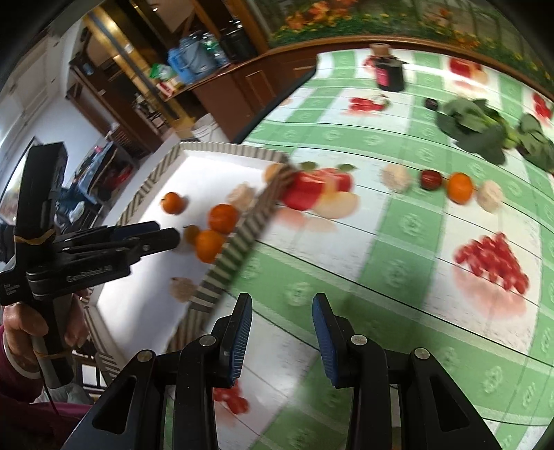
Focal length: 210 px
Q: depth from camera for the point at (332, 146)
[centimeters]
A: 24.3 cm.
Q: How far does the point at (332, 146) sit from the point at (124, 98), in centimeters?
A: 381.7 cm.
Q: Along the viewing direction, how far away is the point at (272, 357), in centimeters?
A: 15.7 cm.
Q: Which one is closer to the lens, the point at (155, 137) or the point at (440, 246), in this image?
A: The point at (440, 246).
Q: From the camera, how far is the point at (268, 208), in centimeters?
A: 21.7 cm.
